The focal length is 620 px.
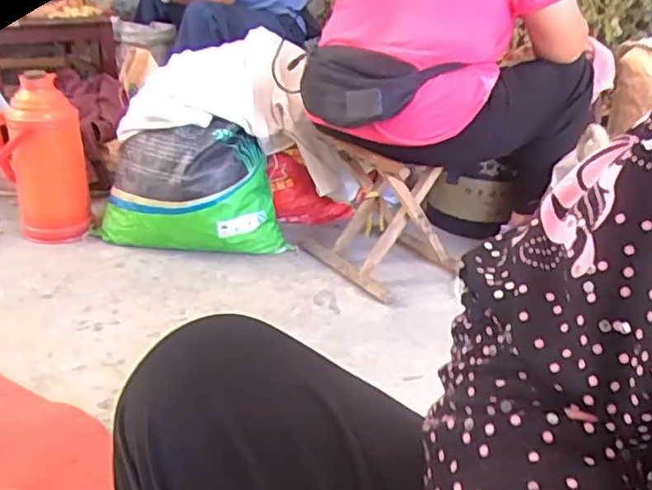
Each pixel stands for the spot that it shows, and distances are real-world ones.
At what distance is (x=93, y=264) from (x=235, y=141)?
1.317 feet

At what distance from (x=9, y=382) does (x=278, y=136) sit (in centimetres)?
75.7

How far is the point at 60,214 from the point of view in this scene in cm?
143.7

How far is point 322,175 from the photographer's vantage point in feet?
4.79

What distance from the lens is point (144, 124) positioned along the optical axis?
4.241 feet

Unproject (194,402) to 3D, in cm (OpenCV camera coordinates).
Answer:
(-6.6, 8.0, 31.4)

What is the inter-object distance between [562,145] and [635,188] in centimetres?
118.3

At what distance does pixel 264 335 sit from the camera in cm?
36.0

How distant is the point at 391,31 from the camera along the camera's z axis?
110.2cm

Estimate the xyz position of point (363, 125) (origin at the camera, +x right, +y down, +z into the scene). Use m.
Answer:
(0.069, -0.219, 1.139)

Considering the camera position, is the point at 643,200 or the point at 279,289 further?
the point at 279,289

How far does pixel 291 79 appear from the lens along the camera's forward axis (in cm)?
135.3

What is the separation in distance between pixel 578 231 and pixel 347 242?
1.15 m

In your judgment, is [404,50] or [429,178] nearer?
[404,50]

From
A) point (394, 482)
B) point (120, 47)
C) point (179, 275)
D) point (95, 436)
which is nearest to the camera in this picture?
point (394, 482)

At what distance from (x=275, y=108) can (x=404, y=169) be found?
1.236 ft

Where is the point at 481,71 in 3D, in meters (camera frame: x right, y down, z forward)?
(0.287, -0.321, 1.153)

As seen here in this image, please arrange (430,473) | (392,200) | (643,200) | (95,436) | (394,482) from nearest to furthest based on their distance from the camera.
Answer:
(643,200), (430,473), (394,482), (95,436), (392,200)

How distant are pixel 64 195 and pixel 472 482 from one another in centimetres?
139.1

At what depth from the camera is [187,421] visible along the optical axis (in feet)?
1.02

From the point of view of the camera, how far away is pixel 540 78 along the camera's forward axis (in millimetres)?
1234

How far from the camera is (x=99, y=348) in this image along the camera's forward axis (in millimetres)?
1073
